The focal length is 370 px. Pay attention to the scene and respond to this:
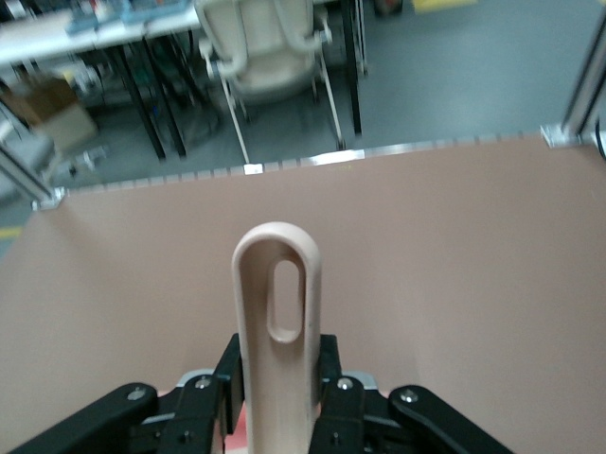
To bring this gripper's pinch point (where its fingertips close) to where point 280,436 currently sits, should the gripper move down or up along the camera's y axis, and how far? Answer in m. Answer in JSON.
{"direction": "down", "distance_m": 0.019}

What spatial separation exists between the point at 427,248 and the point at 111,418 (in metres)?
0.546

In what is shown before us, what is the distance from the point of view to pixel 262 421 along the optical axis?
14.4 cm

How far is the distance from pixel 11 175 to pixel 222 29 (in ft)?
3.294

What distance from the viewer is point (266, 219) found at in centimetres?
69.5

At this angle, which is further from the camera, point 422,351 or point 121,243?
point 121,243

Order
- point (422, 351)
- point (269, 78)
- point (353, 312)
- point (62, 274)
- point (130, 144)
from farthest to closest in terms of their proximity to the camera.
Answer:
point (130, 144), point (269, 78), point (62, 274), point (353, 312), point (422, 351)

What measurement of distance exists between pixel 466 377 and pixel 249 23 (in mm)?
1500

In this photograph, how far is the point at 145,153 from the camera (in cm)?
240.5

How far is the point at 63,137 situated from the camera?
252.2 cm

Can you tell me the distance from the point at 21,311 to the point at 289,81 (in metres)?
1.391

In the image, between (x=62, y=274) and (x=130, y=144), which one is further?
(x=130, y=144)

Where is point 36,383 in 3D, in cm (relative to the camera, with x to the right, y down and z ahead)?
(-42.3, 24.0, 57.1)

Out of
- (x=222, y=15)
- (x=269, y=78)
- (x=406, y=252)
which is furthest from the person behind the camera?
(x=269, y=78)

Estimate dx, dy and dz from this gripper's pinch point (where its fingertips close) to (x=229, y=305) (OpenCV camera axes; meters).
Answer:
(-0.113, 0.058, 0.426)

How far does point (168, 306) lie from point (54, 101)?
249.3cm

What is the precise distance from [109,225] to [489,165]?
768 millimetres

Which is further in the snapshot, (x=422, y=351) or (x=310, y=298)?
(x=422, y=351)

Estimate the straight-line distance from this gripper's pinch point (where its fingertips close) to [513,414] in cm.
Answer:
39.0

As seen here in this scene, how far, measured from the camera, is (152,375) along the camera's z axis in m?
0.541

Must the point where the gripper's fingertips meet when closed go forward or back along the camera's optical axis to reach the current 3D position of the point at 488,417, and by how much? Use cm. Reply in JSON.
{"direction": "forward", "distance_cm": 26.0}

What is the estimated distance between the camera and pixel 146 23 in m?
1.594

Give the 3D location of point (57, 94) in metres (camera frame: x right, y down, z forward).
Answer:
(-1.641, -0.905, 2.399)

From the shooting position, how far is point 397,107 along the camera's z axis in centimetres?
218.3

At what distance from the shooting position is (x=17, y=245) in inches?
31.20

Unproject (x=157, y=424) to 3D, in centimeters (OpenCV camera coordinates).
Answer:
(-4.3, 5.6, 10.5)

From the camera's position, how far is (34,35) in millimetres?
1776
